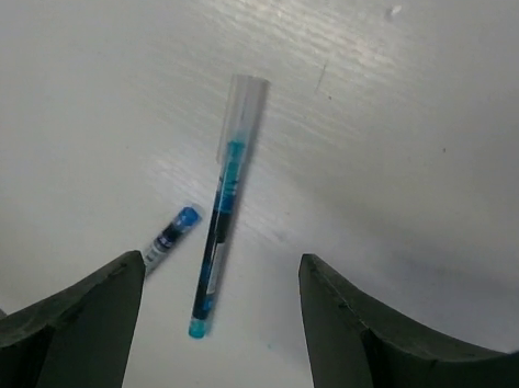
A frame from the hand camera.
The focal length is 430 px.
Centering the tool tip on the blue pen at (x=249, y=90) calls for a sideways translation of 1.2 centimeters right.
Counting only the direction the gripper points, the blue pen at (x=249, y=90) is ahead of the jaw tips by 8.7 centimeters.
